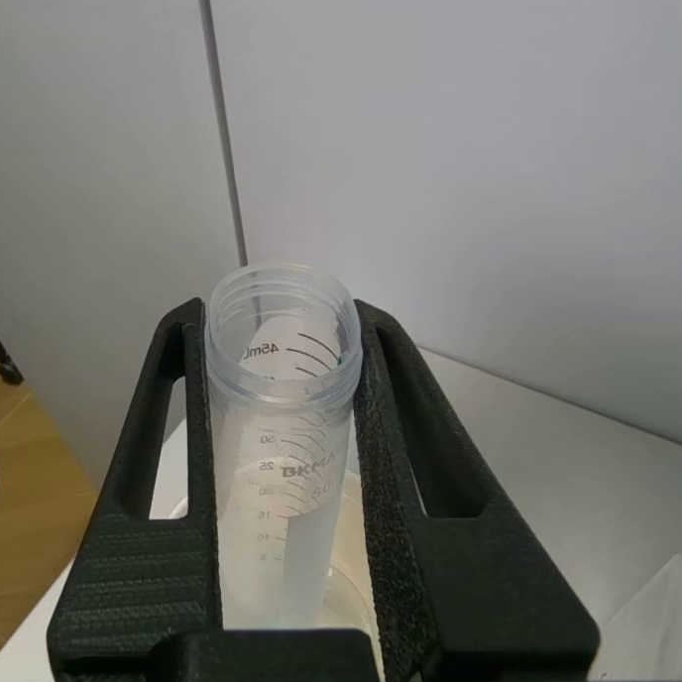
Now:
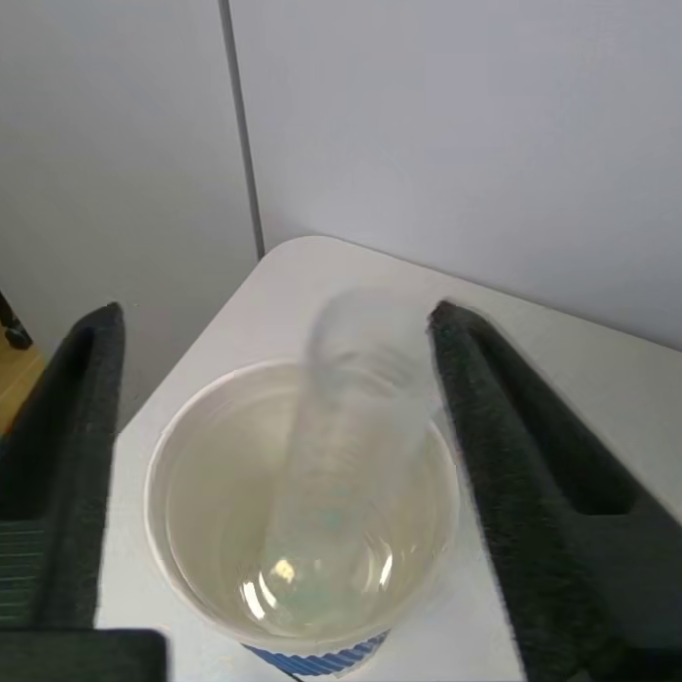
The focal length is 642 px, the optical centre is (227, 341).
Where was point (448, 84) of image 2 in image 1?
[423, 187]
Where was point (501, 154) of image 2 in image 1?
[472, 249]
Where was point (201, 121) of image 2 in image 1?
[193, 199]
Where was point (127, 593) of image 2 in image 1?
hidden
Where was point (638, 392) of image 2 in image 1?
[603, 472]
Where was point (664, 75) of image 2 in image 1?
[616, 196]
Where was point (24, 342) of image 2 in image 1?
[15, 378]
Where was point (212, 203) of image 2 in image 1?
[203, 271]
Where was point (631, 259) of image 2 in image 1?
[595, 348]
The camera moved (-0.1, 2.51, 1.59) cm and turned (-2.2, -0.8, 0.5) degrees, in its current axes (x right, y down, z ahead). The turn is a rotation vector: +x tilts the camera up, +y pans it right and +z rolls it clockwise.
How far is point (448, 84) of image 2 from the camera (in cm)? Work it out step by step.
In image 1: (423, 187)
Lens distortion: small
Without the rotation = (423, 187) rotated by (2.2, 0.8, -0.5) degrees = (433, 158)
Parallax in y = 158 - 84 = 74 px
Pixels from centre = 158 - 341 = -183 px
Depth = (focal length · move down - pixels from centre · move ahead) / parallax = (642 · 2.51 - (-183) · 1.59) / 74 = (1611.42 - (-290.97)) / 74 = 1902.39 / 74 = 25.7 cm
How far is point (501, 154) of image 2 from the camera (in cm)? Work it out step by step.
In image 1: (472, 249)
Lens distortion: small
Without the rotation = (472, 249) rotated by (2.2, 0.8, -0.5) degrees = (483, 221)
Parallax in y = 221 - 154 = 67 px
Pixels from centre = 221 - 341 = -120 px
Depth = (focal length · move down - pixels from centre · move ahead) / parallax = (642 · 2.51 - (-120) · 1.59) / 67 = (1611.42 - (-190.8)) / 67 = 1802.22 / 67 = 26.9 cm
